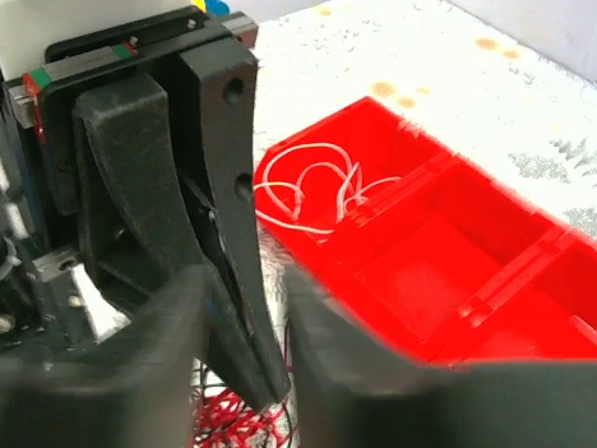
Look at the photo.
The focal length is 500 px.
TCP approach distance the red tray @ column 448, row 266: 20 centimetres
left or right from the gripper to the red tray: Right
